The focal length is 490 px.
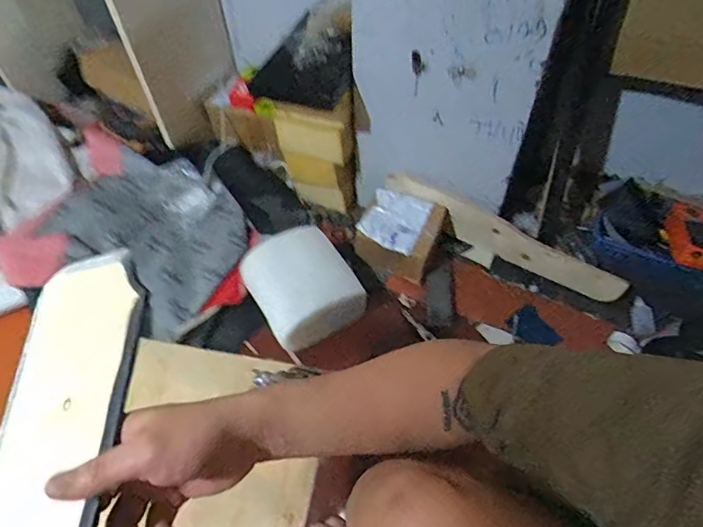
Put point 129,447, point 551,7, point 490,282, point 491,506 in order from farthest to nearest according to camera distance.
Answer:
point 490,282
point 551,7
point 491,506
point 129,447

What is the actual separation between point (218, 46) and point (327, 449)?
44.14 inches

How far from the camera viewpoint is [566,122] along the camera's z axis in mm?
1088

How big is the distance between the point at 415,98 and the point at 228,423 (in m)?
0.717

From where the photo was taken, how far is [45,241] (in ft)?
3.464

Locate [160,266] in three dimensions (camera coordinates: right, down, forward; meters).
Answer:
(-0.409, 0.007, 1.060)

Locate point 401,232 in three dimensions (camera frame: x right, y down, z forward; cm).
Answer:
(10.0, -6.2, 98.2)

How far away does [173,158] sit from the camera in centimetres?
119.5

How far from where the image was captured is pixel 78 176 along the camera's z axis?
1186 mm

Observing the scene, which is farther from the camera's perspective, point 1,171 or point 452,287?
point 1,171

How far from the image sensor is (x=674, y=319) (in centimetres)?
95.9

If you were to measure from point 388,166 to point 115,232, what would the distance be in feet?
2.014

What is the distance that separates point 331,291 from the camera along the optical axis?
0.937 metres

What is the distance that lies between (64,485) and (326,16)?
816 mm

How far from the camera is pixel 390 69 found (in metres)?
0.904

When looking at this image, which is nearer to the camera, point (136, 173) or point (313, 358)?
point (313, 358)

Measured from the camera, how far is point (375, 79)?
0.940m

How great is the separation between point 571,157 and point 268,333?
803 mm

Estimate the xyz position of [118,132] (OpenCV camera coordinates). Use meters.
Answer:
(-0.577, -0.324, 1.221)

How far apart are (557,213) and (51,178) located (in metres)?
1.202

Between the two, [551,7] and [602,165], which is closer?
[551,7]

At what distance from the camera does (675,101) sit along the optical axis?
0.970 metres

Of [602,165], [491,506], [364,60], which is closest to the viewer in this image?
[491,506]
